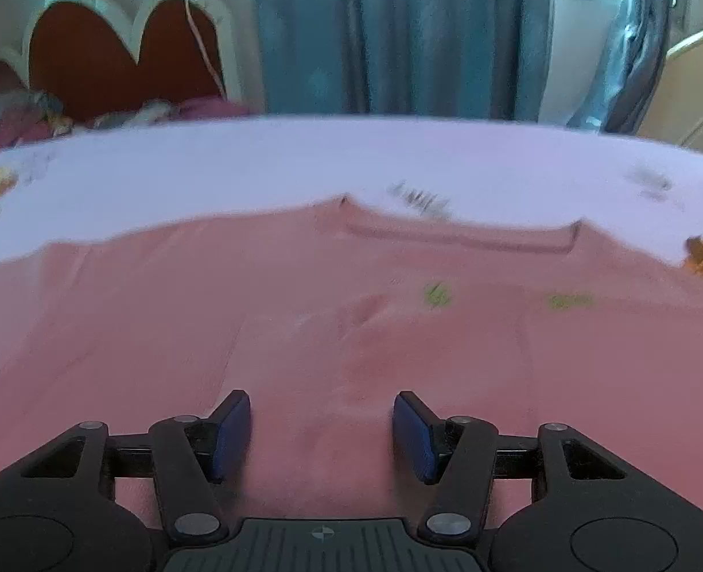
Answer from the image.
How far is the point at (168, 2) away from the pale lilac sheet located at (265, 158)?
Answer:
1198 millimetres
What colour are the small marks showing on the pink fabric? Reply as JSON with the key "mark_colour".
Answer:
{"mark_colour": "green"}
How far does the camera sit from the pale lilac sheet located at (265, 158)?
Answer:
382 millimetres
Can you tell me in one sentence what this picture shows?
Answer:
A pink shirt-like garment lies spread on a pale surface in front of a dark two-fingered gripper, with blue-grey curtains and a reddish-brown, white-edged panel in the background.
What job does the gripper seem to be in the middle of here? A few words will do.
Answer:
Probably folding or spreading out a shirt
